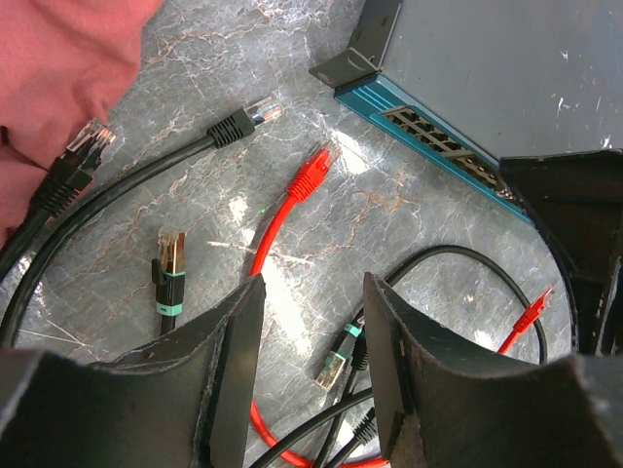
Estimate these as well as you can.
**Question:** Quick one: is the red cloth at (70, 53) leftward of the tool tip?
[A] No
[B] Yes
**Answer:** [B]

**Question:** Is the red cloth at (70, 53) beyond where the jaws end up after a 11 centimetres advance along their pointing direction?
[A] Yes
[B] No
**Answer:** [B]

